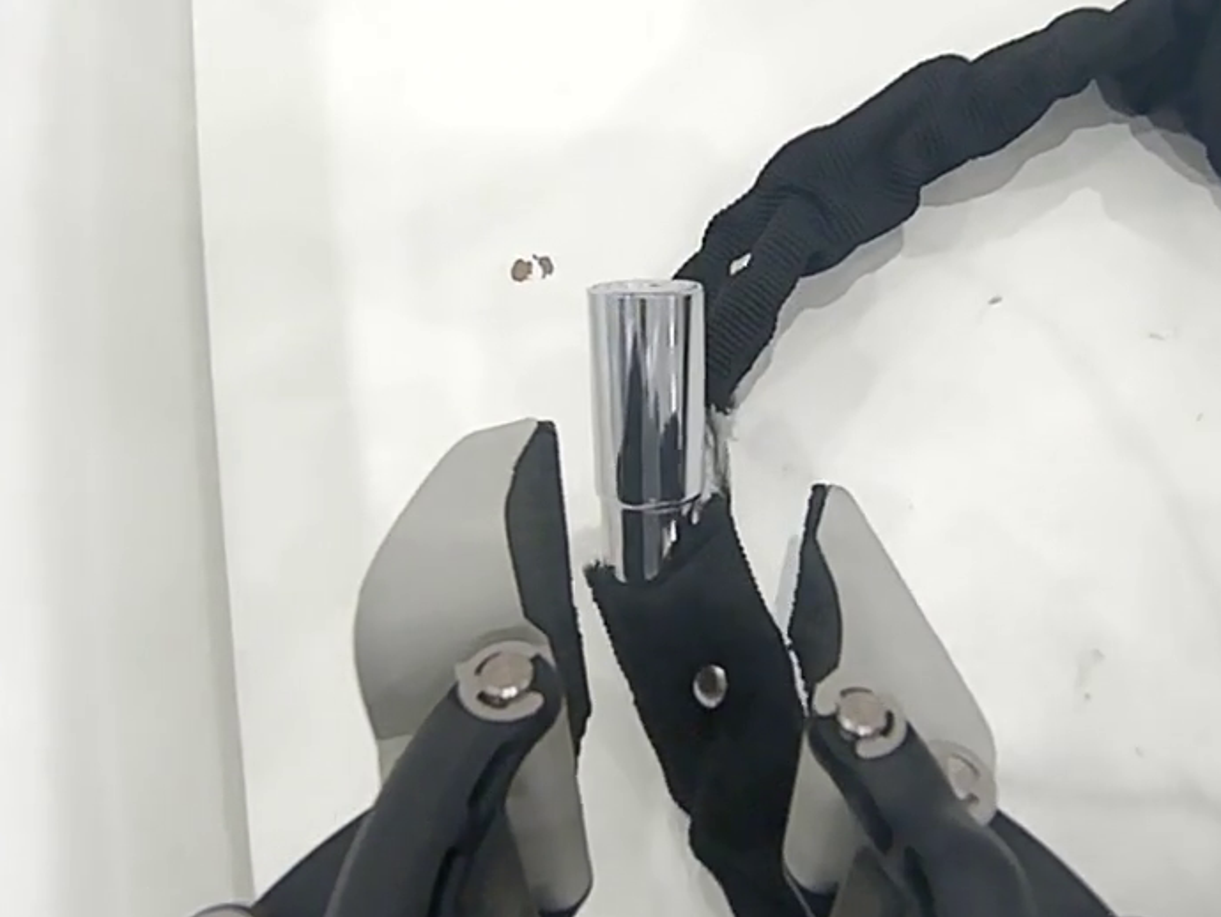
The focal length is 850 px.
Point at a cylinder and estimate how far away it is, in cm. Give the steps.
Pixel: (648, 333)
Endpoints: (644, 282), (657, 574)
Size in the image = √((657 − 644)² + (574 − 282)²) = 292 px
Physical size ≈ 4.5 cm
Depth = focal length × physical size / size in the image = 850 × 4.5 / 292 = 13.1 cm
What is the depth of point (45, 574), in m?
0.14
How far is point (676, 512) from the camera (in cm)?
13.5
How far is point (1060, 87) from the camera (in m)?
0.16
